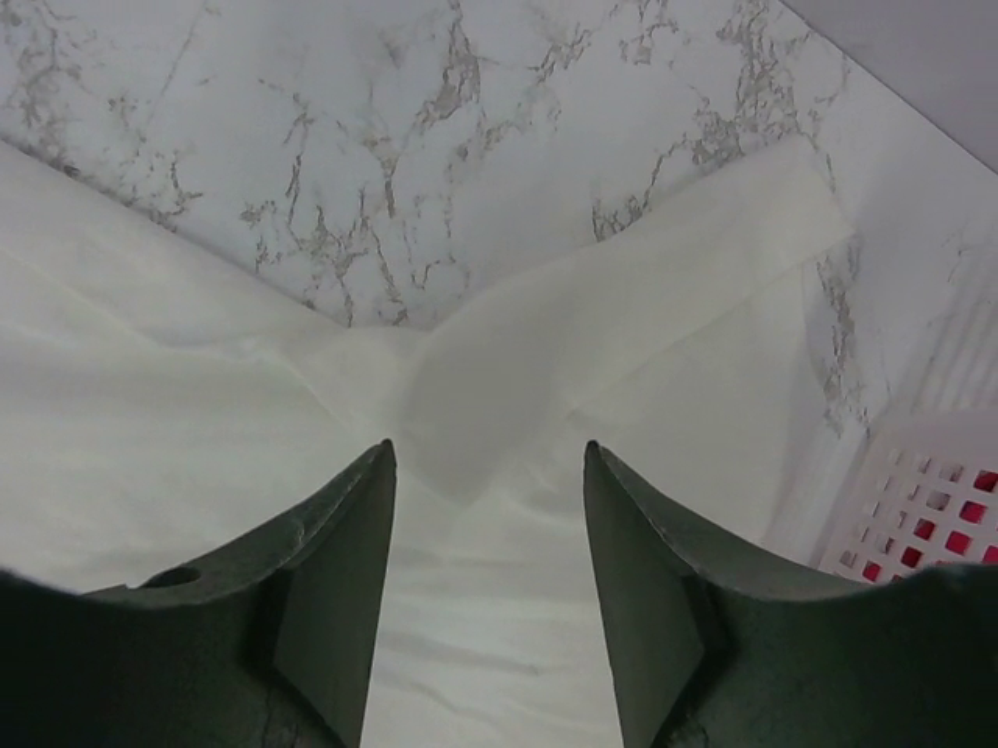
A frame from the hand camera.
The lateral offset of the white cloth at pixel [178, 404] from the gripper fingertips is 3.7 inches left.
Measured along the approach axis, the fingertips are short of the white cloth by 1.2 inches.
